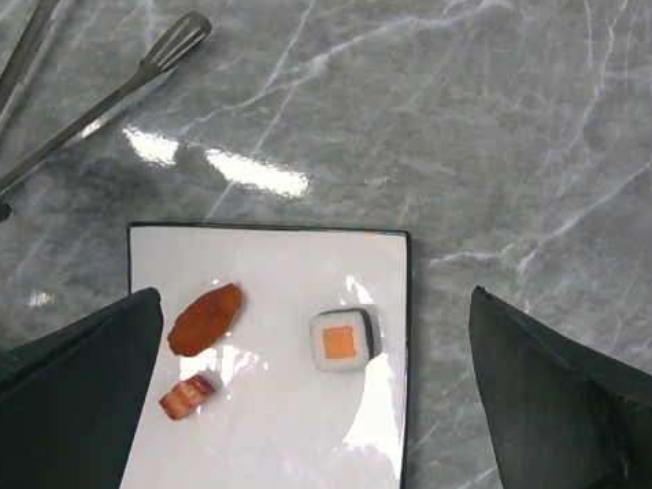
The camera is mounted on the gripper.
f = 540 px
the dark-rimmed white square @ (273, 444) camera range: 39.9 cm
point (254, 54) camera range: 42.4 cm
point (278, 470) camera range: 39.7 cm
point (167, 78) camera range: 43.4 cm
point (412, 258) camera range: 40.1 cm
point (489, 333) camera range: 12.7 cm
